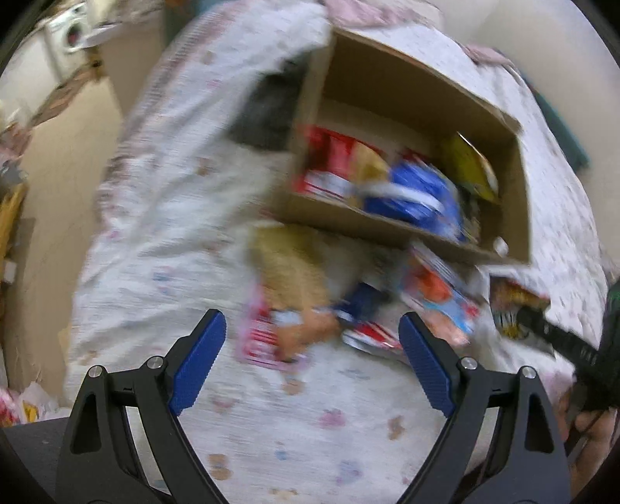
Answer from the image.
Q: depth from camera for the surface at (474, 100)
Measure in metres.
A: 0.189
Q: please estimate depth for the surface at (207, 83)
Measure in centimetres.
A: 24.9
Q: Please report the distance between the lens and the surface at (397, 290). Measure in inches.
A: 7.0
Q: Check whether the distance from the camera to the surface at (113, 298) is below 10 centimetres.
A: No
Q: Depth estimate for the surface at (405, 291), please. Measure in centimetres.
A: 17.4
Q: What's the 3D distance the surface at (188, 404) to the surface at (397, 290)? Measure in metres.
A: 0.162
